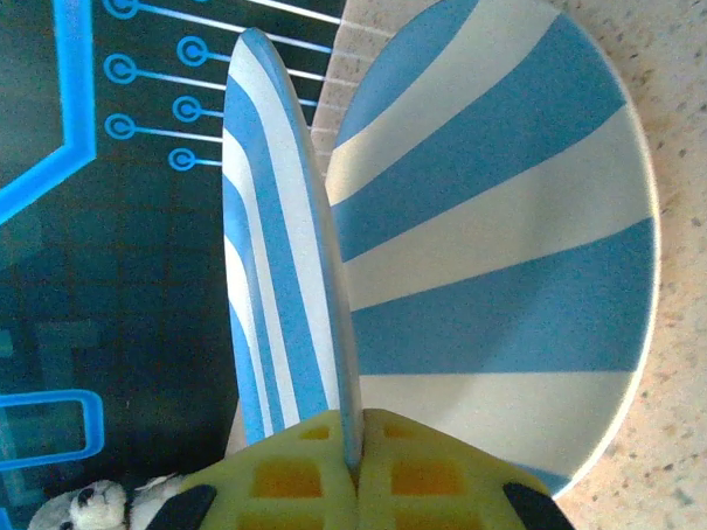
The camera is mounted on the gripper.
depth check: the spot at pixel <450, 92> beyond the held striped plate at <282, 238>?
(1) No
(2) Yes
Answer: (2)
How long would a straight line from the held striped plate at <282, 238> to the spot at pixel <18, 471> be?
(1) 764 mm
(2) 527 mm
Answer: (2)
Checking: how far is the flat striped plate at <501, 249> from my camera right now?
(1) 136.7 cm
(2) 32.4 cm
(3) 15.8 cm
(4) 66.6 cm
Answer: (3)
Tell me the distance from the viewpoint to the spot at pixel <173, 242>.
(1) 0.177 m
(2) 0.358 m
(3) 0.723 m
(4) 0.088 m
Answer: (2)
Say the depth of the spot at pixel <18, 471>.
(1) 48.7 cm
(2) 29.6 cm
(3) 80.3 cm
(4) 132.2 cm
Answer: (1)
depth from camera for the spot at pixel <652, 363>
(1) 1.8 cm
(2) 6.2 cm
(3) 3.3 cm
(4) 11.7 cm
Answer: (4)
